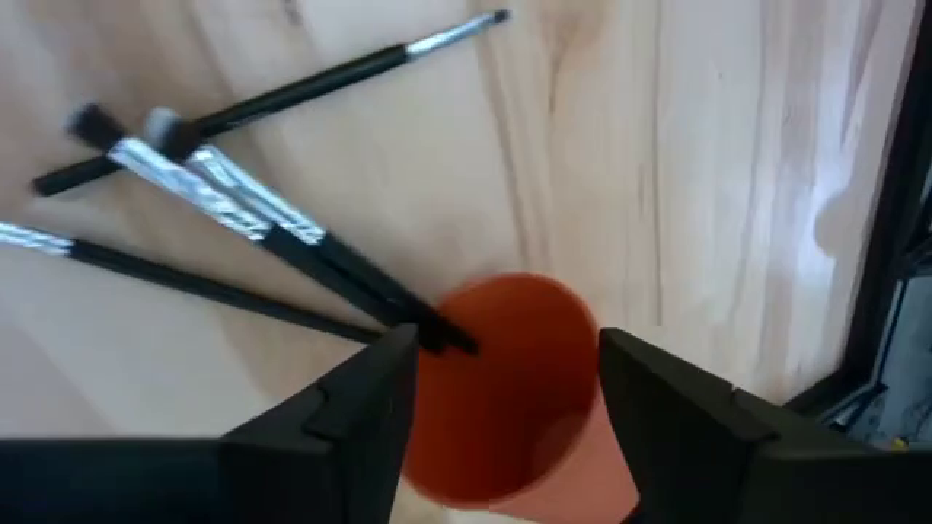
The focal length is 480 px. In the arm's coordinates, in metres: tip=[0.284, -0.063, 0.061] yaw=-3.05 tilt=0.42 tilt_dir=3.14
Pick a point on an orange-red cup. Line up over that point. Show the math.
Orange-red cup: pixel (503, 386)
Going straight down, the gripper lands at: (410, 241)
Gap right in the picture ≈ 0.032 m
Gap up in the picture ≈ -0.061 m
Picture right, in the arm's axes = (cos(yaw), sin(yaw)) = (cos(-3.05), sin(-3.05)) = (-0.996, -0.091)
Picture up, in the arm's axes = (-sin(yaw), cos(yaw)) = (0.091, -0.996)
Move = gap right × picture right + gap up × picture up = 0.032 × (-0.996, -0.091) + (-0.061) × (0.091, -0.996) = (-0.037, 0.058) m
Target = tip + move = (0.284, -0.063) + (-0.037, 0.058) = (0.247, -0.005) m
Distance to move = √((-0.037)² + 0.058²) = 0.069 m
Lined up already (within 0.02 m)? 0.069 ≥ 0.02, so no
